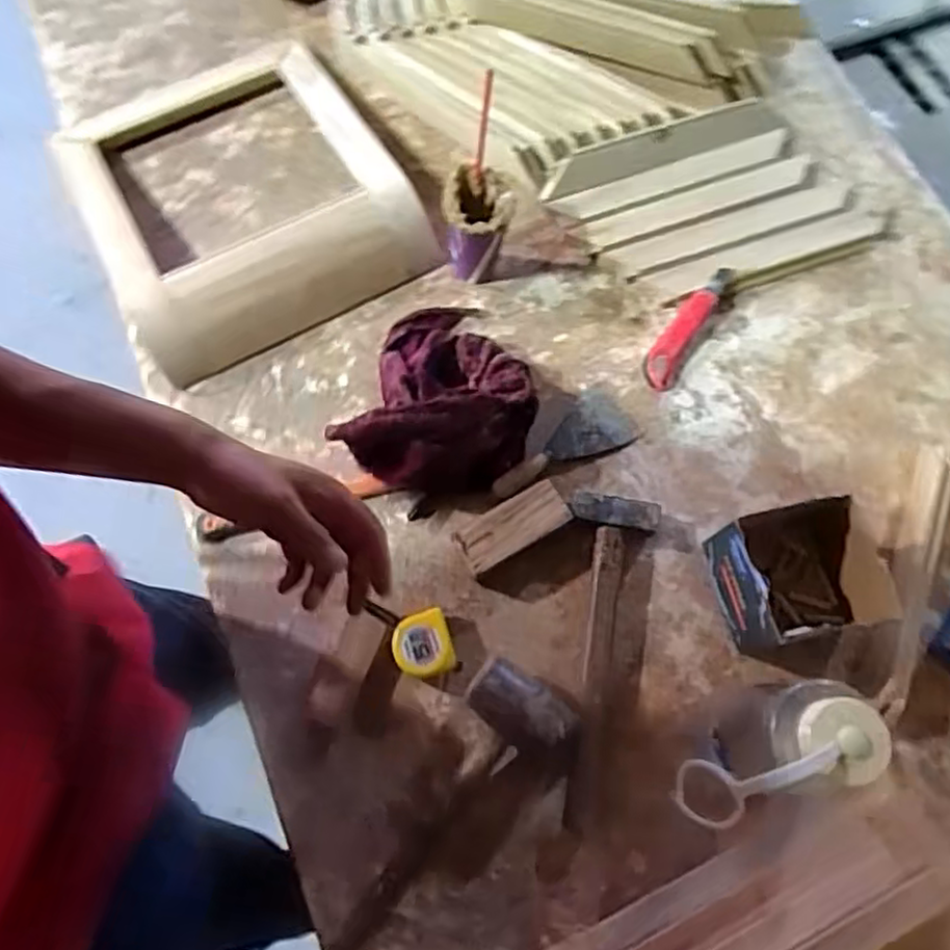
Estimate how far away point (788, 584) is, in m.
0.732
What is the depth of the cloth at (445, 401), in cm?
84.5
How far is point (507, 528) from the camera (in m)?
0.807
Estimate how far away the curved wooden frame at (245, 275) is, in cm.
90.1
